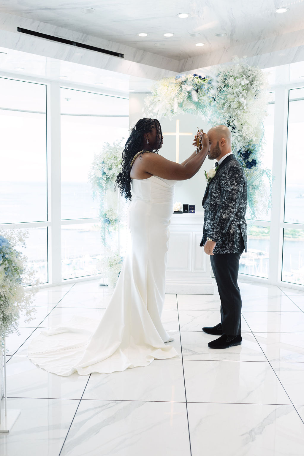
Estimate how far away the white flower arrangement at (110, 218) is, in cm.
493.0
